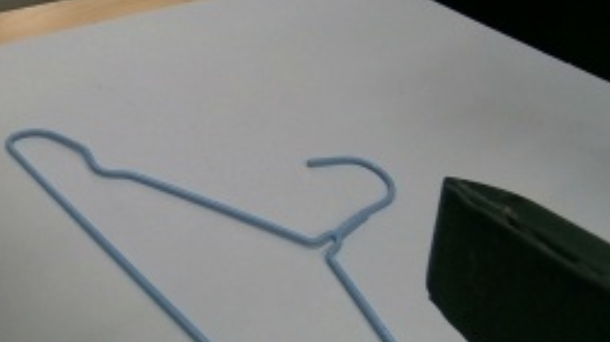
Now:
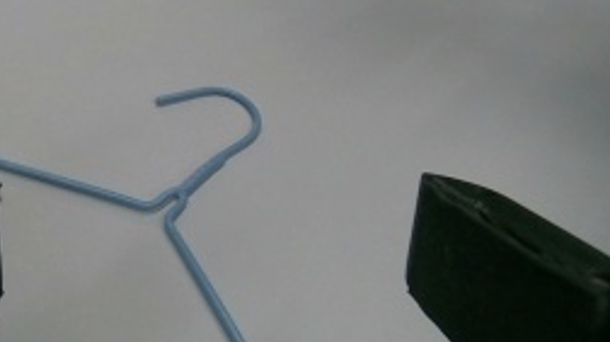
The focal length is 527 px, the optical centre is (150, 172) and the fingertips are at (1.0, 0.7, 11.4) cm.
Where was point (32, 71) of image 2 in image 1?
[204, 127]
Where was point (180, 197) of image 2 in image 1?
[336, 239]
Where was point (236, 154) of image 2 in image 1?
[377, 211]
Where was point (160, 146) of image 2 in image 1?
[315, 198]
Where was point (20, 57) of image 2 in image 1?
[192, 115]
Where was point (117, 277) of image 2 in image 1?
[293, 294]
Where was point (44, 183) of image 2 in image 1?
[225, 214]
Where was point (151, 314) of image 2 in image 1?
[323, 325]
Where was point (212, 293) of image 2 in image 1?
[373, 315]
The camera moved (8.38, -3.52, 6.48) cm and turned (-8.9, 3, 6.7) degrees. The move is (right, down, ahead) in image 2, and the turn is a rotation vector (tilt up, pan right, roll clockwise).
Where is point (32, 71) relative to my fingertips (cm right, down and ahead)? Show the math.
Same point in image 1: (204, 127)
Lens distortion: small
Corrected for the turn = (204, 127) rotated by (8.9, -3, -6.7) degrees = (167, 39)
Parallax in x = 167 - 32 = 135 px
Pixels from centre = 167 - 150 = 17 px
Depth = (focal length * move right - pixels from centre * move ahead) / parallax = (527 * 8.38 - 17 * 6.48) / 135 = (4416.26 - 110.16) / 135 = 4306.1 / 135 = 31.9 cm
Right of the camera = (x - centre x) * depth / focal length = (32 - 150) * 31.9 / 527 = -7.1 cm
Down from the camera = (y - centre y) * depth / focal length = (71 - 172) * 31.9 / 527 = -6.1 cm
From the fingertips = (right, down, depth) - fingertips = (-7.1, -6.1, 31.9) - (1.0, 0.7, 11.4) = (-8.1, -6.8, 20.5) cm
Would closing now pinch that exact spot? no
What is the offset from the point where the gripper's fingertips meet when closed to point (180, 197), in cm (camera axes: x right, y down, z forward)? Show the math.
Same point in image 1: (336, 239)
Lens distortion: small
Corrected for the turn = (336, 239) rotated by (8.9, -3, -6.7) degrees = (306, 136)
Parallax in x = 306 - 180 = 126 px
Pixels from centre = 306 - 150 = 156 px
Depth = (focal length * move right - pixels from centre * move ahead) / parallax = (527 * 8.38 - 156 * 6.48) / 126 = (4416.26 - 1010.88) / 126 = 3405.38 / 126 = 27.0 cm
Right of the camera = (x - centre x) * depth / focal length = (180 - 150) * 27.0 / 527 = 1.5 cm
Down from the camera = (y - centre y) * depth / focal length = (197 - 172) * 27.0 / 527 = 1.3 cm
From the fingertips = (right, down, depth) - fingertips = (1.5, 1.3, 27.0) - (1.0, 0.7, 11.4) = (0.5, 0.6, 15.6) cm
Would closing now pinch that exact spot? no
